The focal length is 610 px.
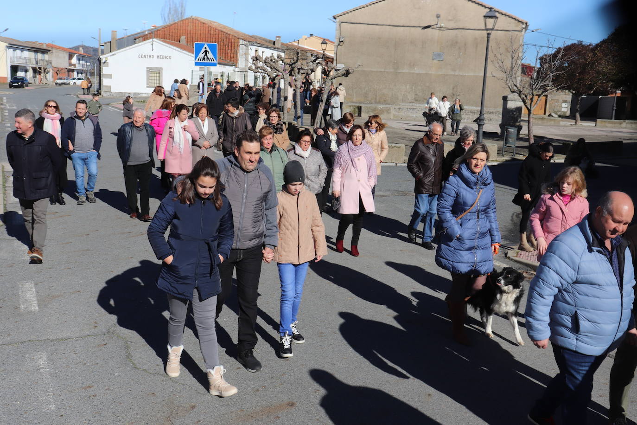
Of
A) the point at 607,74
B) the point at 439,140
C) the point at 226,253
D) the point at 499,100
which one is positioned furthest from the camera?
the point at 499,100

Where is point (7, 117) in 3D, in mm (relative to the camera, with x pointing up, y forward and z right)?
(4425, 28641, -14507)

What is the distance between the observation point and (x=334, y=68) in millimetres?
25438

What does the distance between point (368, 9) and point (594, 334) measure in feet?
124

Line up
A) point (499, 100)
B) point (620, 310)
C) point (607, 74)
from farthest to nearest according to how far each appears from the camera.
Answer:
point (499, 100), point (607, 74), point (620, 310)

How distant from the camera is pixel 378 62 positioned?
39438 millimetres

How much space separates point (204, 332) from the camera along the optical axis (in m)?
4.61

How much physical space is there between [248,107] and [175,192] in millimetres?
21386

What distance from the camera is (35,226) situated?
24.9ft

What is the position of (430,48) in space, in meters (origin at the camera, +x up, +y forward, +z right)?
(10.47, 39.22, 7.18)

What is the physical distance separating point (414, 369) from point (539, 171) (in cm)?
446

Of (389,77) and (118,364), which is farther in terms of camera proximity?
(389,77)

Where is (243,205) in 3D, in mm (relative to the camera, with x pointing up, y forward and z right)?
(55, 5023, -617)

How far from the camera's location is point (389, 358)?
531 cm

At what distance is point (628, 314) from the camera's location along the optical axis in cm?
378

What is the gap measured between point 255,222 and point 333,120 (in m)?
5.42

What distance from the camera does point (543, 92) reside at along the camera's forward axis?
1003 inches

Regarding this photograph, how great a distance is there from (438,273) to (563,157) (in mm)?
14567

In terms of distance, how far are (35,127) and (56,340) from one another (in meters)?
3.26

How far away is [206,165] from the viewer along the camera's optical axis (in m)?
4.42

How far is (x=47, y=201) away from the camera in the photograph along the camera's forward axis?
7652 mm

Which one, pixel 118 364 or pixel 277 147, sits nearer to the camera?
pixel 118 364

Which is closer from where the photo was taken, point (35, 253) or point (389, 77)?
point (35, 253)
